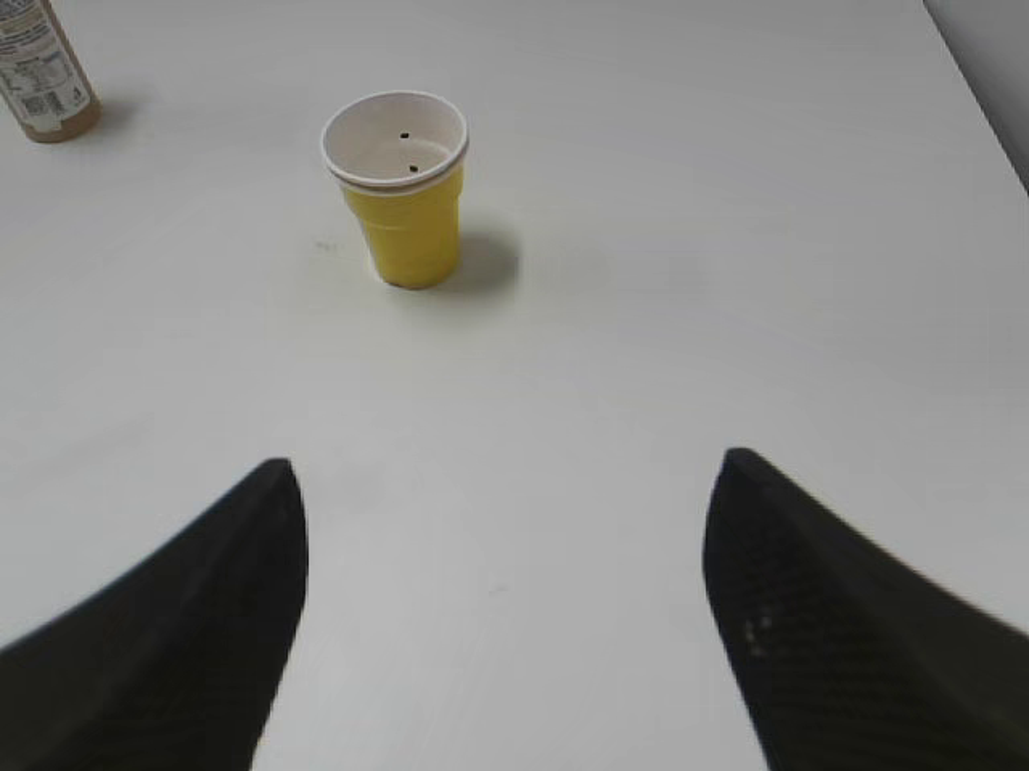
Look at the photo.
If a crop mistakenly cut the bottle at 44,87 out of the photo, which half was kept, left or right?
a. left b. right
Answer:
b.
If the image is given a quarter turn counterclockwise, would the bottle at 44,87 end up above or below the paper cup?
a. below b. above
Answer:
a.
